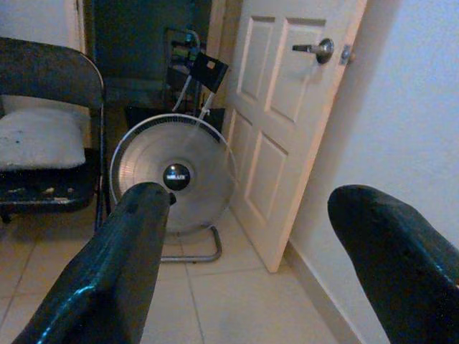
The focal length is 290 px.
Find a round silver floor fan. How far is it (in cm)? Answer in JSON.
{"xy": [172, 176], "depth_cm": 96.1}
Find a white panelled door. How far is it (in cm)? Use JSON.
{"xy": [287, 107], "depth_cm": 96.6}
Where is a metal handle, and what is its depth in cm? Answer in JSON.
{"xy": [315, 48], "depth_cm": 79.1}
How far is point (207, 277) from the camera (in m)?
1.030
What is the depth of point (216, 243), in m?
1.168
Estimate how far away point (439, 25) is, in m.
0.621
